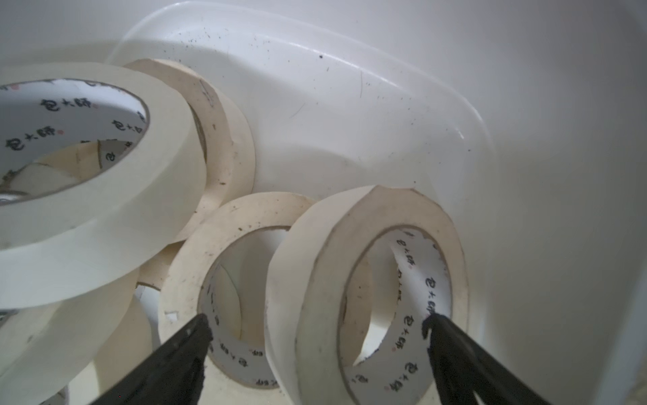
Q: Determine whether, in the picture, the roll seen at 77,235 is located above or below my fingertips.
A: Above
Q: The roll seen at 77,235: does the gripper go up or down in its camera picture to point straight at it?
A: Up
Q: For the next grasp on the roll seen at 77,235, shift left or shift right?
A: Left
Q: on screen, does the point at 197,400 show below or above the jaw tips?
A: Below
